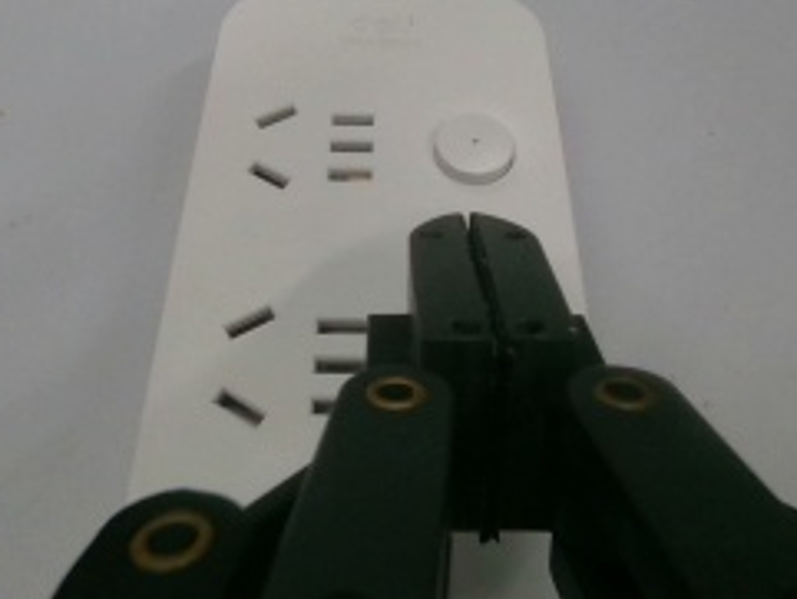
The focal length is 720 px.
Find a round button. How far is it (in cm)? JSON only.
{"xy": [474, 143], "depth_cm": 13.0}
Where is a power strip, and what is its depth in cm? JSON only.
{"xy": [381, 124], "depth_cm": 13.4}
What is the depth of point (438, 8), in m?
0.15
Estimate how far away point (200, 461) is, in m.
0.10
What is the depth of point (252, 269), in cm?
11.7
